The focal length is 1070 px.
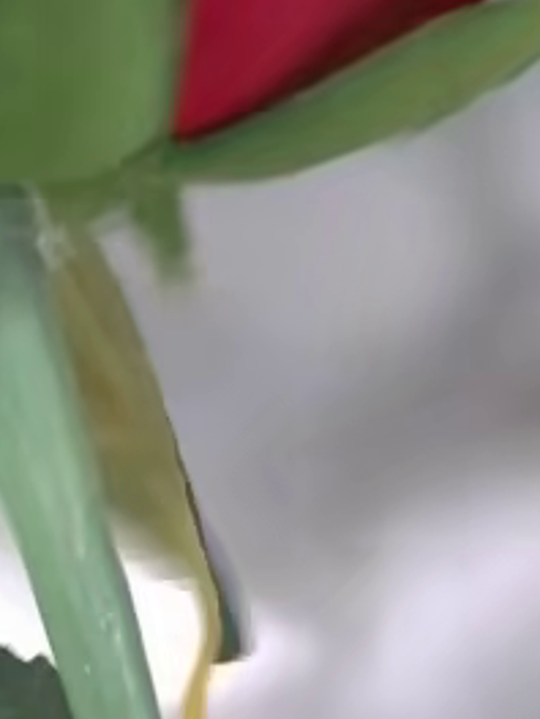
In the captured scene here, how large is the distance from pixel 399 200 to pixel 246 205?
0.058 ft

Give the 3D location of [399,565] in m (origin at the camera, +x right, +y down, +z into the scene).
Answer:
(0.016, 0.025, 0.127)

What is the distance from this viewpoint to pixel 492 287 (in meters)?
0.129

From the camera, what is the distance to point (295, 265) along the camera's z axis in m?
0.127

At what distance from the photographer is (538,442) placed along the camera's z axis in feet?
0.424

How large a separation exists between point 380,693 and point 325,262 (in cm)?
5.2

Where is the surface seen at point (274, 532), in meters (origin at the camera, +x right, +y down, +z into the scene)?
(0.000, 0.021, 0.125)

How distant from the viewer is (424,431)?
128 millimetres

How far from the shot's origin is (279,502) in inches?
4.95

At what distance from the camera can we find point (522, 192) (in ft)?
0.428

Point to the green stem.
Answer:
(75, 576)

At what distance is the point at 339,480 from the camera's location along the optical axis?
12.7 cm

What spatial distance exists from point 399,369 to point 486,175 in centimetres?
2.4

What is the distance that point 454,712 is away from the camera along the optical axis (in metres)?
0.127

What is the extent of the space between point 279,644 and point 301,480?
0.020 meters
